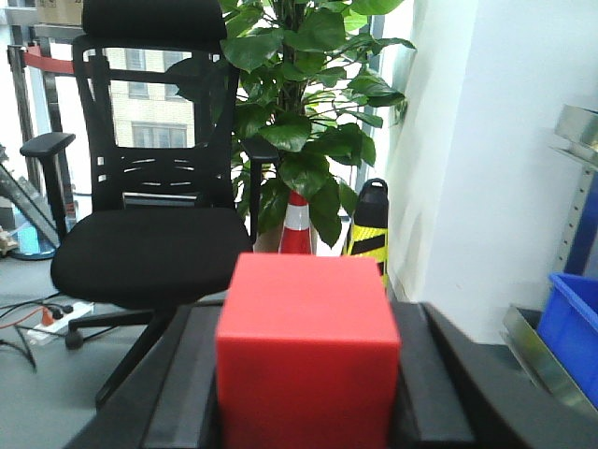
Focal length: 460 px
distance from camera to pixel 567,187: 1.247 metres
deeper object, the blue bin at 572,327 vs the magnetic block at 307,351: the blue bin
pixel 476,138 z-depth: 1.228 metres
